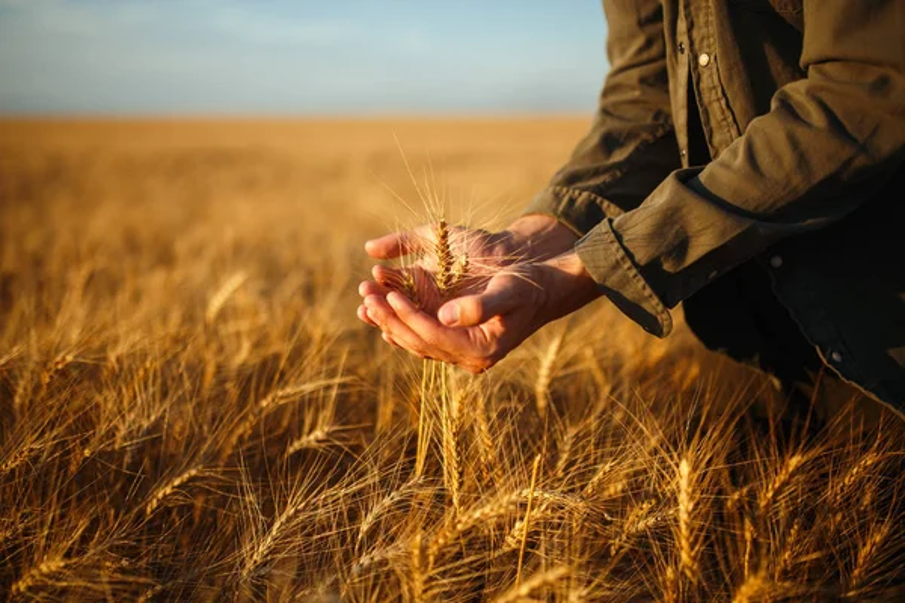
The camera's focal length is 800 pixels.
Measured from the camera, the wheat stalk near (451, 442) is 72 centimetres away.
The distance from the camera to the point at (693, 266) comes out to 69 centimetres.
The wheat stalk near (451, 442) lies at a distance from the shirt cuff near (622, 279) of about 21 centimetres.
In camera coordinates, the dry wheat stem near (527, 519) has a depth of 64 centimetres.
